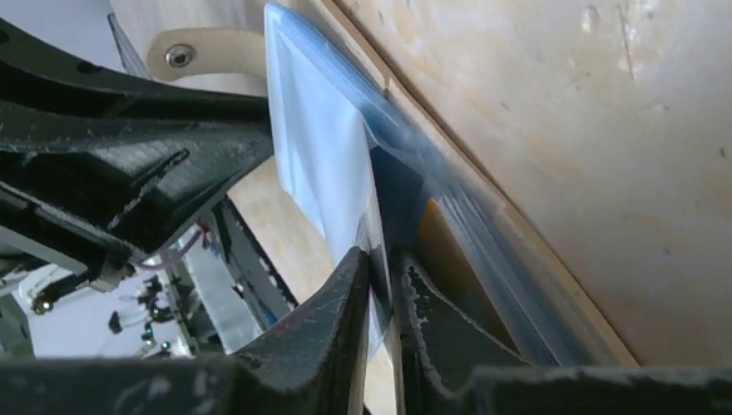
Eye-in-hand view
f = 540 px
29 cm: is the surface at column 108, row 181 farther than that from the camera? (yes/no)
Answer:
no
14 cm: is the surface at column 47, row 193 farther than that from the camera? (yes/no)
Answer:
yes
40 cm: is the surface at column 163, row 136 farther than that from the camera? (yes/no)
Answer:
no
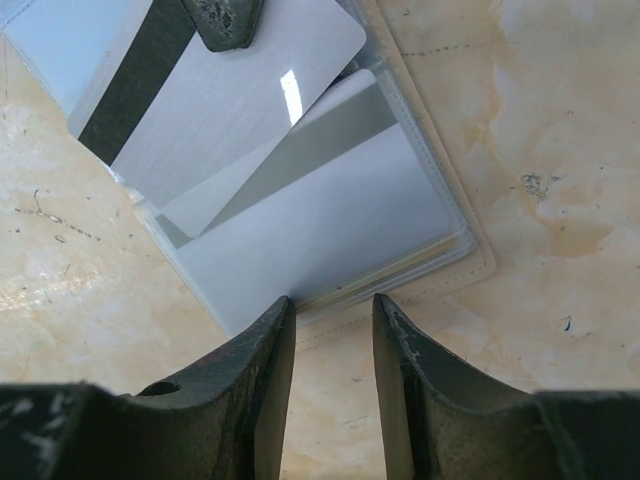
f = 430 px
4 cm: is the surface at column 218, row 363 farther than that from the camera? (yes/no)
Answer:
yes
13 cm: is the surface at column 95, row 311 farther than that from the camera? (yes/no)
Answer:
yes
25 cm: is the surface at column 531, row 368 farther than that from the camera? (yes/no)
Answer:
no
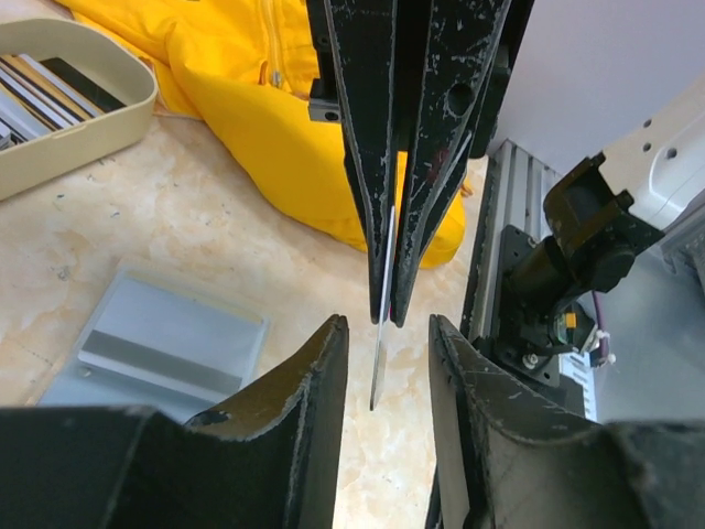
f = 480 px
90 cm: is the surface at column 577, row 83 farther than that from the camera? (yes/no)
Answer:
no
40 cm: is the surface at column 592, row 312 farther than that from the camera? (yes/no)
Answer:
yes
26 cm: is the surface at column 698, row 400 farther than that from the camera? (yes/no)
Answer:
yes
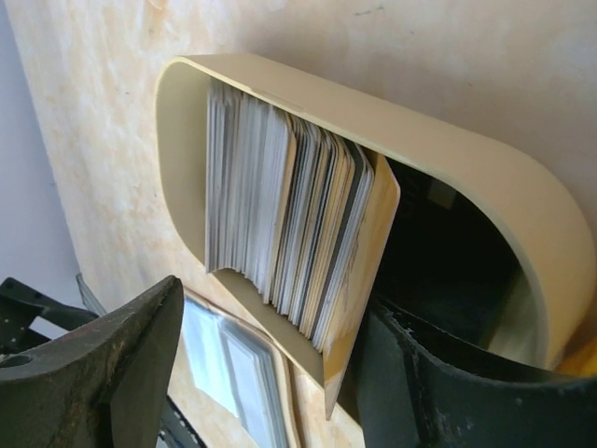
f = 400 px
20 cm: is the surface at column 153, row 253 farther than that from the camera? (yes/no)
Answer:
yes
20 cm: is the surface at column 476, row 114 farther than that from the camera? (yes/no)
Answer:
no
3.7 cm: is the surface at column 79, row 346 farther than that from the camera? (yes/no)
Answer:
yes
